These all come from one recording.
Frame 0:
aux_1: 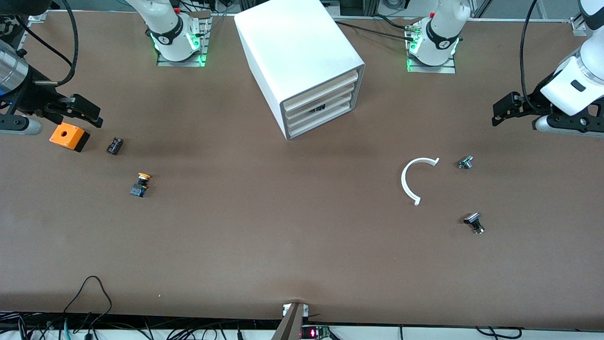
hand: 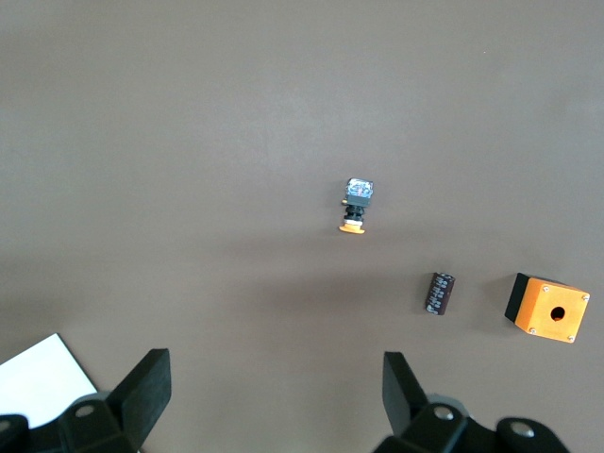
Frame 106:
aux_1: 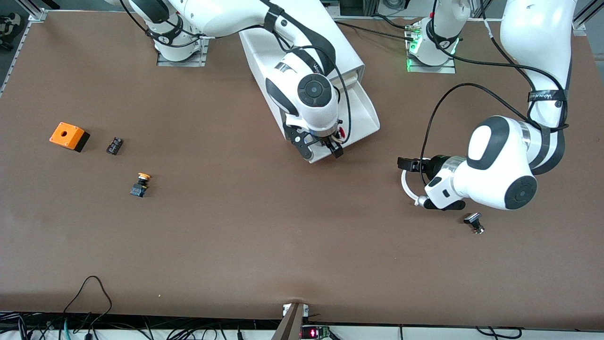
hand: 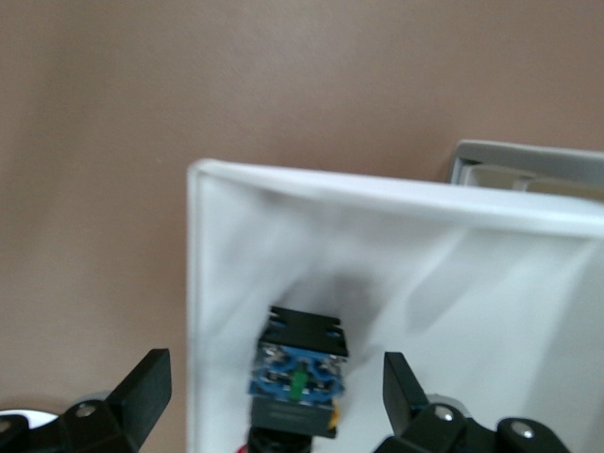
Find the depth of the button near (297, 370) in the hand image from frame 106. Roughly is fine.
15 centimetres

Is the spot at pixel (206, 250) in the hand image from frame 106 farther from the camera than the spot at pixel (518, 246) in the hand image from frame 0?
nope

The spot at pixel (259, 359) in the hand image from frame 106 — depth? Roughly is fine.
15 centimetres

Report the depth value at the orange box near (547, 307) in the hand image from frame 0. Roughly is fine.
53 centimetres

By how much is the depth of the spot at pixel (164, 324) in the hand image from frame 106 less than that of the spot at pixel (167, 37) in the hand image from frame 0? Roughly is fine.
21 centimetres

